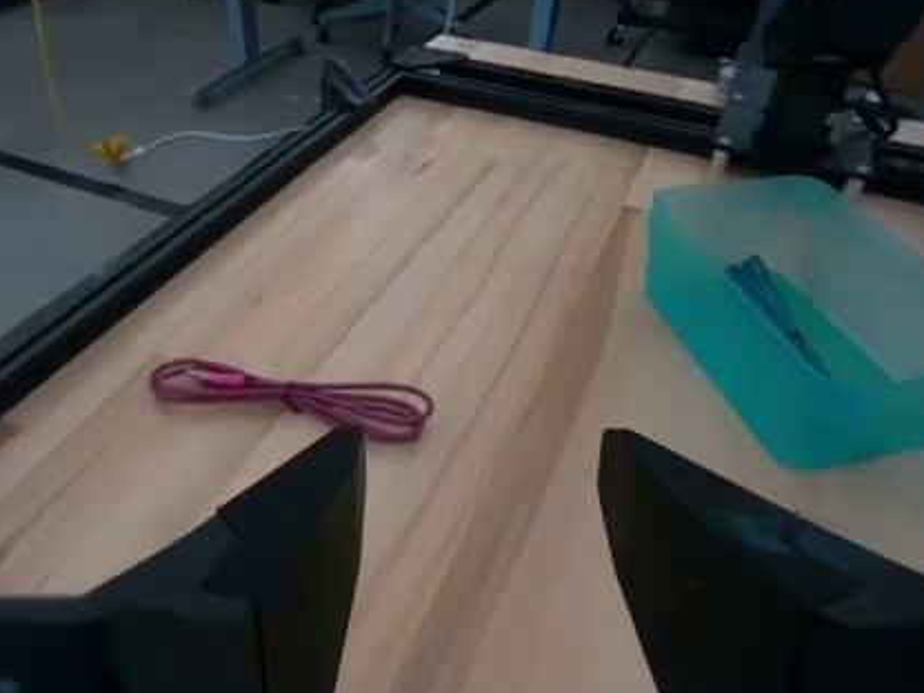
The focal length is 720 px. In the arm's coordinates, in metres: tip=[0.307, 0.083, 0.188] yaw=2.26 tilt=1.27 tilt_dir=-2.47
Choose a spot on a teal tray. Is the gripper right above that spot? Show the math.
Teal tray: pixel (922, 349)
Where the gripper would land: below the picture
Error right in the picture ~ 0.277 m
Error up in the picture ~ 0.242 m
Picture right, in the arm's axes = (cos(yaw), sin(yaw)) = (cos(2.26), sin(2.26)) = (-0.636, 0.772)
Picture up, in the arm's axes = (-sin(yaw), cos(yaw)) = (-0.772, -0.636)
Move = error right * picture right + error up * picture up = 0.277 * (-0.636, 0.772) + 0.242 * (-0.772, -0.636) = (-0.363, 0.060) m
Target = tip + move = (0.307, 0.083) + (-0.363, 0.060) = (-0.056, 0.143) m
Length of the move = sqrt((-0.363)**2 + 0.060**2) = 0.368 m
Lined up (within 0.02 m)? 0.368 >= 0.02, so no
